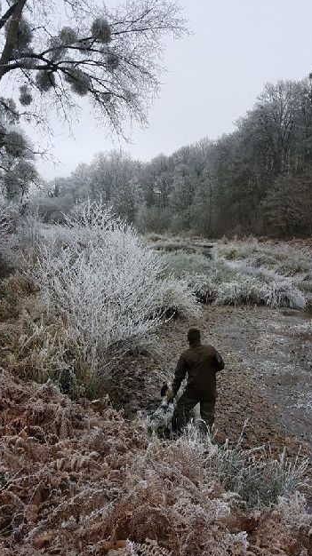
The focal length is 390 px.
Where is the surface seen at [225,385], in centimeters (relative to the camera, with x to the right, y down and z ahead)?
(105, 164, 596)

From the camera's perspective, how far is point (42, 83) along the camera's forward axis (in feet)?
27.7

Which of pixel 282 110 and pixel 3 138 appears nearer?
pixel 3 138

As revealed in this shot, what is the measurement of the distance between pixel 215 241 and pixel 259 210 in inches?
181

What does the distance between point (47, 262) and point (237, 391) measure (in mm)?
3503

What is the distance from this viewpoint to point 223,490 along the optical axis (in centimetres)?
225

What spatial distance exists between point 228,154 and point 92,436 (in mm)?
35295

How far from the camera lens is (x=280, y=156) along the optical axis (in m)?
32.5

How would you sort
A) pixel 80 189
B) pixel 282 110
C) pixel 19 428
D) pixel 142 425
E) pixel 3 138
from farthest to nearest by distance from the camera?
pixel 80 189, pixel 282 110, pixel 3 138, pixel 142 425, pixel 19 428

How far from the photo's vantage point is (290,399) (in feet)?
18.6

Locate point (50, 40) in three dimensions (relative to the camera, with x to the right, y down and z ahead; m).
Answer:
(-2.08, -4.68, 7.68)

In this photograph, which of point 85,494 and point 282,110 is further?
point 282,110

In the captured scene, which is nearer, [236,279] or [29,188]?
[29,188]

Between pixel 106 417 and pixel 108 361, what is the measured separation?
6.29 feet

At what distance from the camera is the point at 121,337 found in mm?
4870

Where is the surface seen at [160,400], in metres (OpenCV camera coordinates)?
(0.06, 1.59, 5.12)

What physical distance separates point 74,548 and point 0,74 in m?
8.23

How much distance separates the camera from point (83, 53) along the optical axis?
25.6 feet

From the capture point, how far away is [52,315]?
518cm

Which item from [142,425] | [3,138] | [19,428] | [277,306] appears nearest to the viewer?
[19,428]

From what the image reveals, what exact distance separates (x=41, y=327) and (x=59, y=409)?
173 cm

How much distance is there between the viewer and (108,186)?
47.0m

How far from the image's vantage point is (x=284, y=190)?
26227 mm
